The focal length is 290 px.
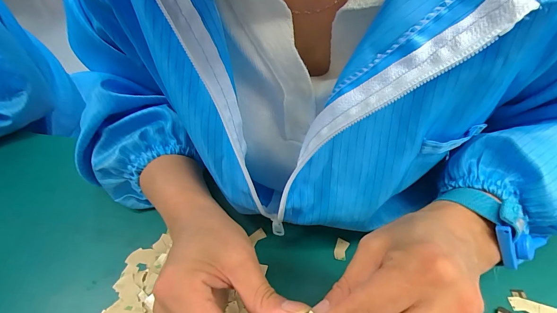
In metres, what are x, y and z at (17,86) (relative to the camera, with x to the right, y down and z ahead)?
(-0.342, -0.091, 0.386)

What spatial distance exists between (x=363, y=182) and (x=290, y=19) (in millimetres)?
120

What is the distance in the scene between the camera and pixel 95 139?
0.282 metres

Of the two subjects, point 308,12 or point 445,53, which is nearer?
point 445,53

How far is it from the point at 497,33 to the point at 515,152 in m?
0.114

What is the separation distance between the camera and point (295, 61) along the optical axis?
0.191 m

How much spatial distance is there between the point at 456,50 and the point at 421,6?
26 mm

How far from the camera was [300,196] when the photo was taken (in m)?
0.208

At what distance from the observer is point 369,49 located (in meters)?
0.148

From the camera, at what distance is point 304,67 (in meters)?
0.191

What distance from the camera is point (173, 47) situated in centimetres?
19.9

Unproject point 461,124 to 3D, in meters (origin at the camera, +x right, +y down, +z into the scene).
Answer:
(0.120, -0.021, 0.193)

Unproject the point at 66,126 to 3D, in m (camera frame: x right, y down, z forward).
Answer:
(-0.389, -0.054, 0.541)

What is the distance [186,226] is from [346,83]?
5.68 inches

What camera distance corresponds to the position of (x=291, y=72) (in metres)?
0.197

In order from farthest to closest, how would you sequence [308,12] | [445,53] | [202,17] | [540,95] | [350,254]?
[350,254]
[540,95]
[308,12]
[202,17]
[445,53]

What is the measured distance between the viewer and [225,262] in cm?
18.1

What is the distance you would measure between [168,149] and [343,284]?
0.647ft

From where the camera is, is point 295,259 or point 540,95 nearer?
point 540,95

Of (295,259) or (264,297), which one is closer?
(264,297)

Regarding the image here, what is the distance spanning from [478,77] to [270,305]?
0.178 meters

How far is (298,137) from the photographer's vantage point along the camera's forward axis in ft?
0.755

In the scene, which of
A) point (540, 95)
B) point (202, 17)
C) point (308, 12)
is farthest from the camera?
point (540, 95)
